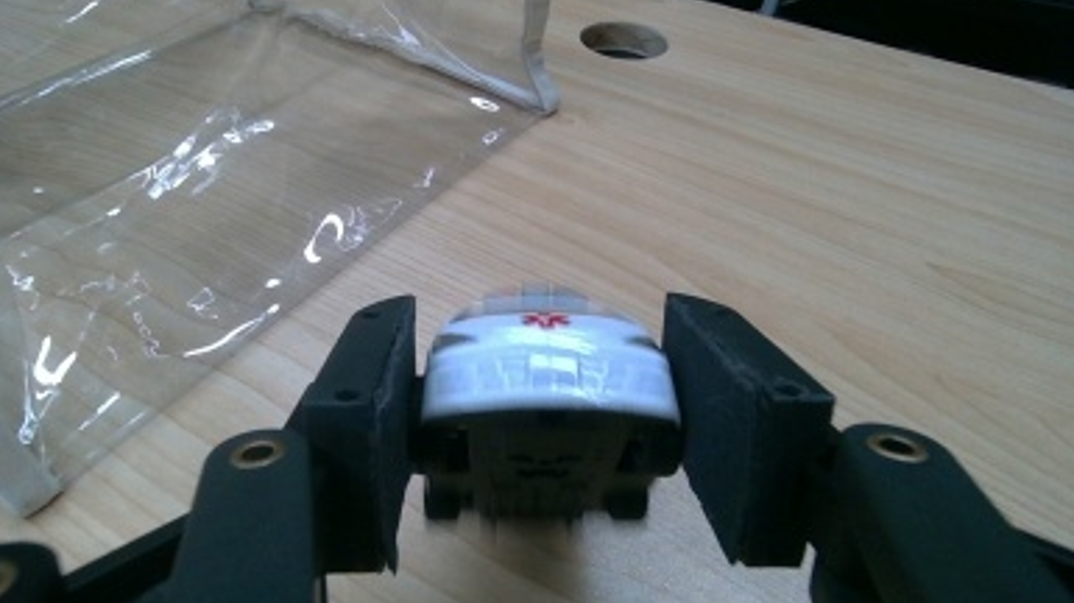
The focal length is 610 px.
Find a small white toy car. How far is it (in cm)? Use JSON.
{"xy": [550, 411], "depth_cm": 8.4}
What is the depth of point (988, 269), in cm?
22.1
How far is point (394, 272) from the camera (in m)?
0.21
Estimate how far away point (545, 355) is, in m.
0.09
